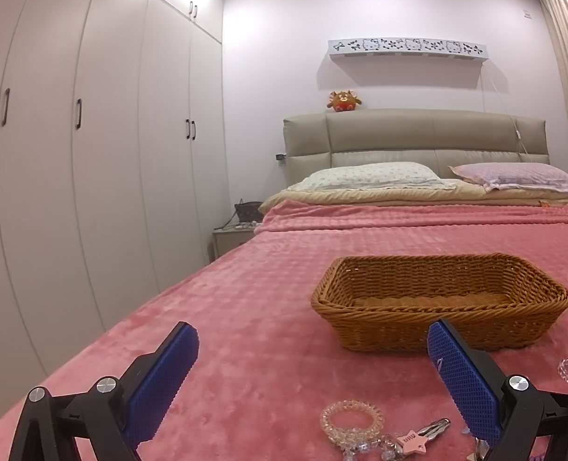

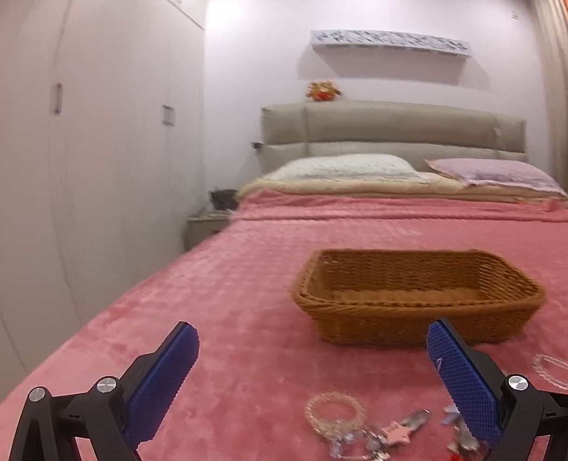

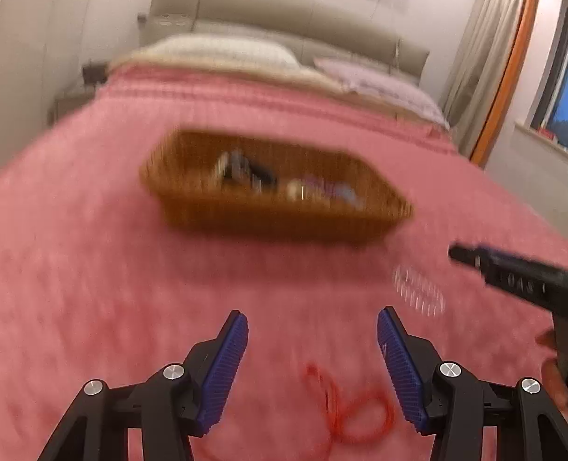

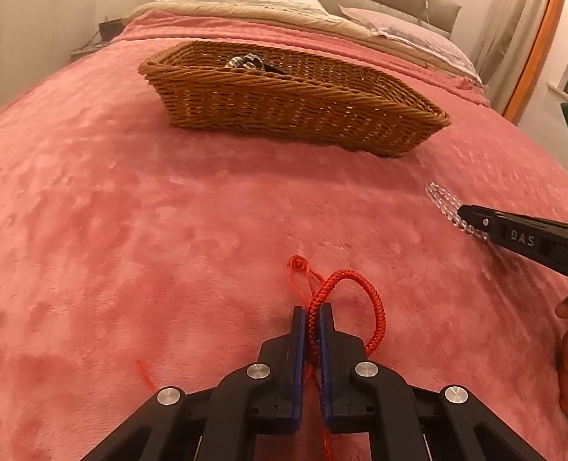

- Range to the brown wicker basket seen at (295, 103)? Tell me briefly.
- 21.3cm from the camera.
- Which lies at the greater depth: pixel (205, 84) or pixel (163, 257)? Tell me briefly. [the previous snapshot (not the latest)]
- The farther one is pixel (205, 84).
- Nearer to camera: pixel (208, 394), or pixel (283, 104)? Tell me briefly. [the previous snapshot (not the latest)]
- Should be pixel (208, 394).
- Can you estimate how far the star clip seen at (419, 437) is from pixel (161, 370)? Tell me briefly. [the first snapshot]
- roughly 17.5cm
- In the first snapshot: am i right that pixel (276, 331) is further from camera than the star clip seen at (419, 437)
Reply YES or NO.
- YES.
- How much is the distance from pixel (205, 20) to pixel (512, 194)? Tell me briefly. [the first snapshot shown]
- About 228.8cm.
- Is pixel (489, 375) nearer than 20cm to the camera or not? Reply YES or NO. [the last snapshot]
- YES.
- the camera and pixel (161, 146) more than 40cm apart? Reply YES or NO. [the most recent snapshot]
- NO.
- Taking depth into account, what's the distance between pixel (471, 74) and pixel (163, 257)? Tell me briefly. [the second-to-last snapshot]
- 247.4cm or so.
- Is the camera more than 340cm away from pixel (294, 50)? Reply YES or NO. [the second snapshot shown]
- NO.
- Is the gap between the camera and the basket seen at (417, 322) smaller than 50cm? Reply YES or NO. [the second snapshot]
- YES.
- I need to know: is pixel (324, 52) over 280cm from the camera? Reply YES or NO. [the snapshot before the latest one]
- NO.
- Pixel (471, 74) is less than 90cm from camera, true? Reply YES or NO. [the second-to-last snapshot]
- NO.
